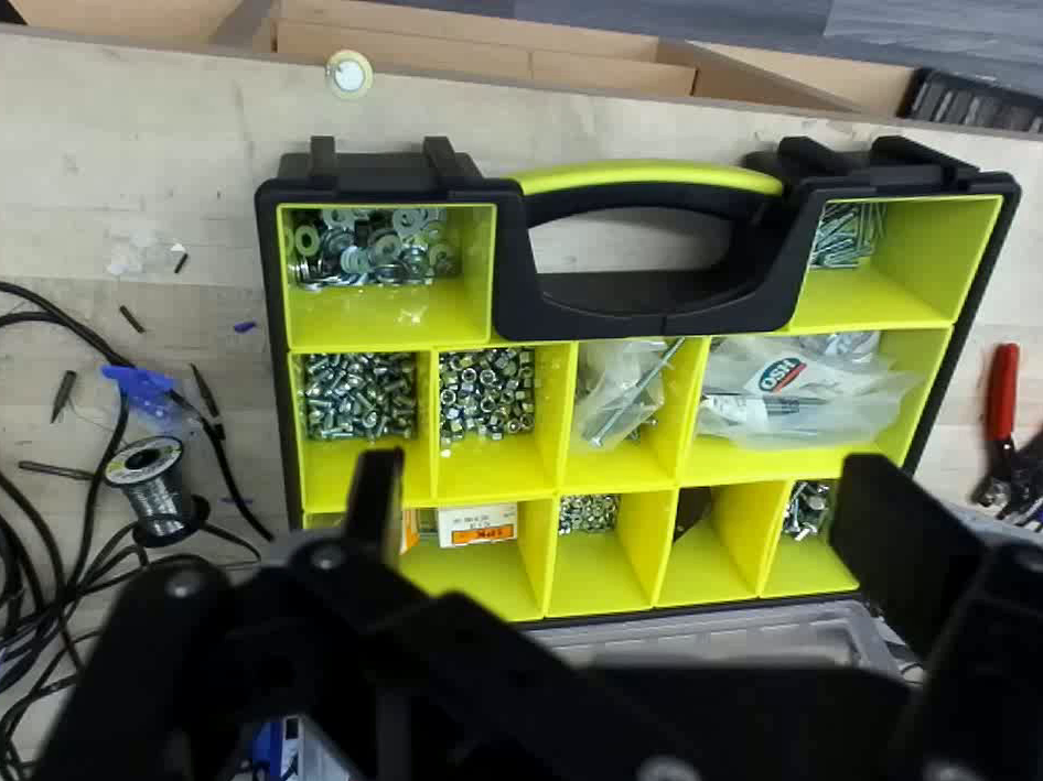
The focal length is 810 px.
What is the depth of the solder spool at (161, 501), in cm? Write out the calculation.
Real size ≈ 7.5 cm
Edge pixels: (135, 440), (178, 541)
Size in the image = √((178 - 135)² + (541 - 440)²) = 110 px
Depth = focal length · real size / size in the image = 810 · 7.5 / 110 = 55.2 cm
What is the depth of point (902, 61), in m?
1.504
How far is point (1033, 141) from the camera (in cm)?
55.8
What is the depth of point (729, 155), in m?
0.521
